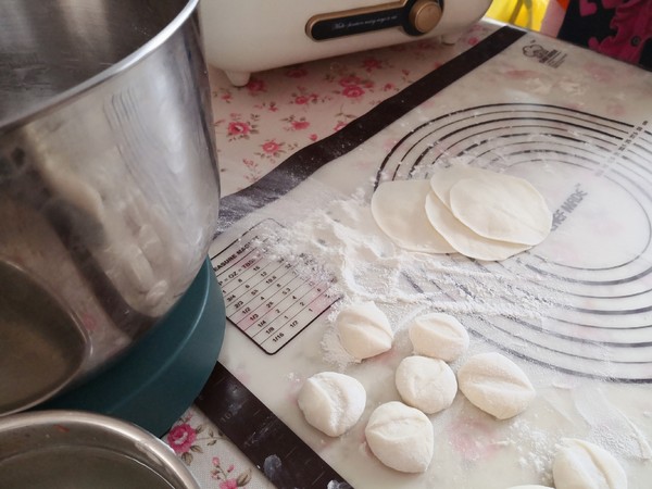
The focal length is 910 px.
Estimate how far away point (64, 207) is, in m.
0.496
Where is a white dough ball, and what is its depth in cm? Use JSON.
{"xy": [496, 385], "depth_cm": 65.0}
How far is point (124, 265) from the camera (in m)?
0.537
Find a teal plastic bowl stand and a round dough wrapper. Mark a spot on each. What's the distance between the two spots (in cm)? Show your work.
Teal plastic bowl stand: at (159, 363), depth ≈ 62.4 cm
Round dough wrapper: at (467, 235), depth ≈ 76.5 cm
Difference in the image plane ≈ 25.1 cm
Depth difference = 76.5 - 62.4 = 14.1 cm
Distance = √(difference in the image plane² + depth difference²) = √(25.1² + 14.1²) = 28.8 cm
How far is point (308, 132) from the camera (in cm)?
87.8
